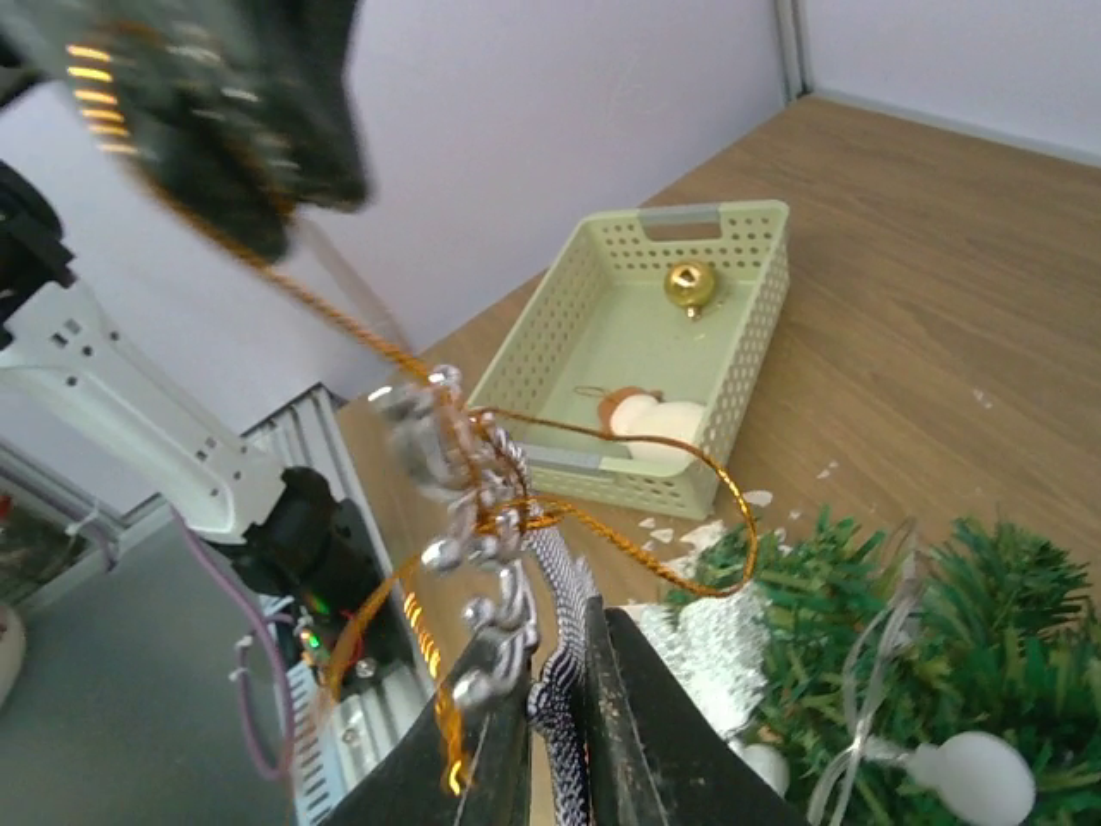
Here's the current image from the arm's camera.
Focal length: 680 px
Would the gold ball make it through a 5 inches-wide passage? Yes or no?

yes

